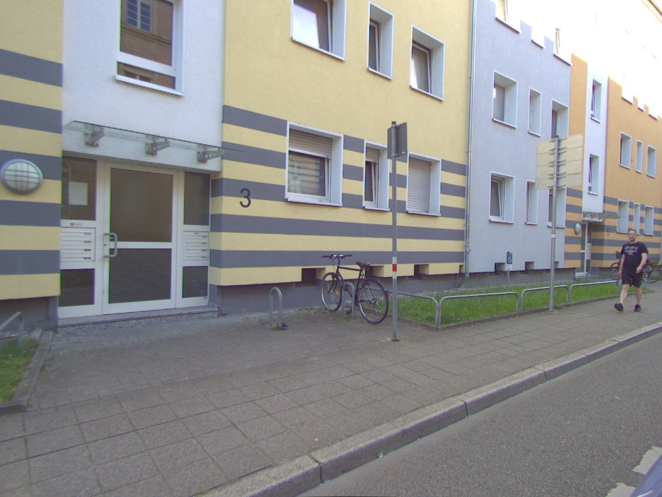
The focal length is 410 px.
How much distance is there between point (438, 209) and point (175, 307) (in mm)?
6482

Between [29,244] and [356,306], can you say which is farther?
[356,306]

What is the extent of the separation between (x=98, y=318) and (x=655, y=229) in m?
23.6

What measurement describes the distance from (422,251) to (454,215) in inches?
61.6

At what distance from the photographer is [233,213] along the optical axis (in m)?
6.70

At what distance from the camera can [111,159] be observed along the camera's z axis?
236 inches

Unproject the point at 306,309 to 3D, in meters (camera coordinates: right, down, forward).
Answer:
(-0.44, 1.05, 7.46)

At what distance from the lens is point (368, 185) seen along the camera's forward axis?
9386 mm

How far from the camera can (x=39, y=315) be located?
5319mm

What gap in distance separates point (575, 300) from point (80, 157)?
9.94 meters

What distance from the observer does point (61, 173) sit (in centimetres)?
537

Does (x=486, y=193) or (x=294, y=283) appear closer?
(x=294, y=283)

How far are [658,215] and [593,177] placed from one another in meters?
6.93

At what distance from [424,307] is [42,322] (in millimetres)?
5648

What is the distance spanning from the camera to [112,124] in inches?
223

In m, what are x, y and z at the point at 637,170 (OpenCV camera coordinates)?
(13.79, -3.36, 17.76)

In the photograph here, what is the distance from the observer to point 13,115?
16.3 feet

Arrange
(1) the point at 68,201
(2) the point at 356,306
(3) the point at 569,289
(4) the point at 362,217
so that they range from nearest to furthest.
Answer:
(1) the point at 68,201
(2) the point at 356,306
(4) the point at 362,217
(3) the point at 569,289

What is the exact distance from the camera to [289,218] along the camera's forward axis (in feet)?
24.2

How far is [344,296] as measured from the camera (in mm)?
7096

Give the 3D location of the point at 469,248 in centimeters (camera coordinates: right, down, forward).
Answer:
(365, 0, 1065)

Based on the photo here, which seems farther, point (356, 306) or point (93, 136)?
point (356, 306)

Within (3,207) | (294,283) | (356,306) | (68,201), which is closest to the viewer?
(3,207)
